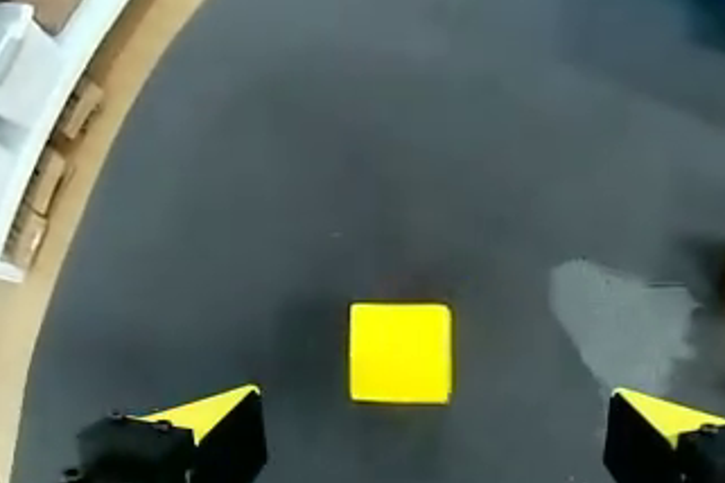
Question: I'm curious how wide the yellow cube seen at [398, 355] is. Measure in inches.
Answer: I'd put it at 1.3 inches.

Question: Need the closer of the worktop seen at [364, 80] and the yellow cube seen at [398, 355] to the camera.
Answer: The yellow cube is nearer.

